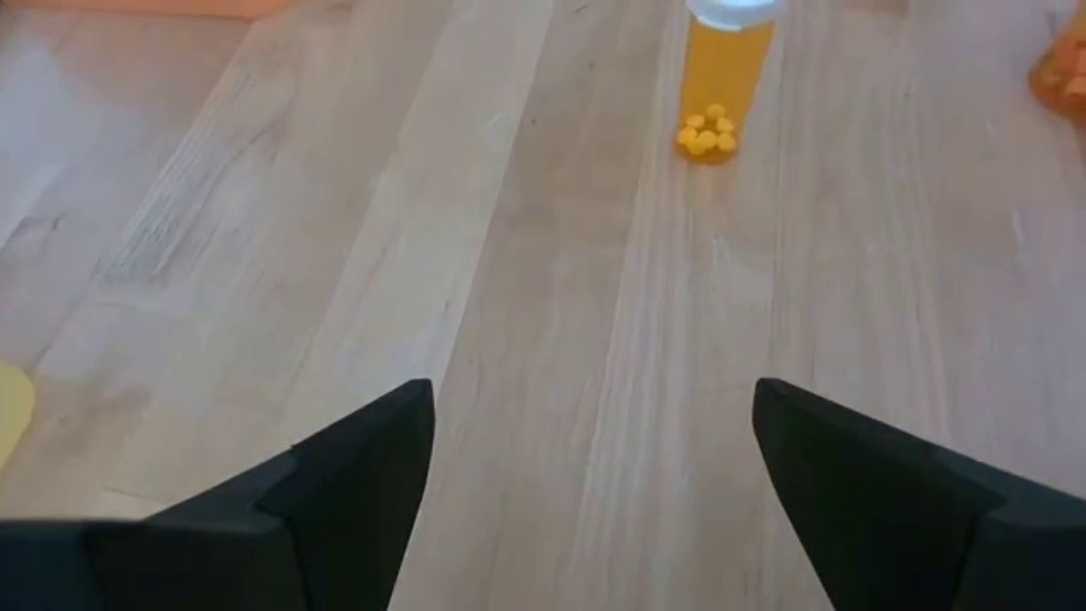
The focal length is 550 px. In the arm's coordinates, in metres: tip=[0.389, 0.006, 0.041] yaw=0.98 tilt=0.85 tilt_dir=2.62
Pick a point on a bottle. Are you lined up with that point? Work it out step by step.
Bottle: pixel (730, 41)
Spot straight below the gripper: (599, 462)
Gap right in the picture ≈ 0.041 m
Gap up in the picture ≈ 0.099 m
Picture right, in the arm's axes = (cos(yaw), sin(yaw)) = (cos(0.98), sin(0.98)) = (0.557, 0.830)
Picture up, in the arm's axes = (-sin(yaw), cos(yaw)) = (-0.830, 0.557)
Move = gap right × picture right + gap up × picture up = 0.041 × (0.557, 0.830) + 0.099 × (-0.830, 0.557) = (-0.059, 0.089) m
New position = tip + move = (0.389, 0.006) + (-0.059, 0.089) = (0.330, 0.095) m
Length of the move = √((-0.059)² + 0.089²) = 0.107 m
Lined up (within 0.02 m)? 0.107 ≥ 0.02, so no
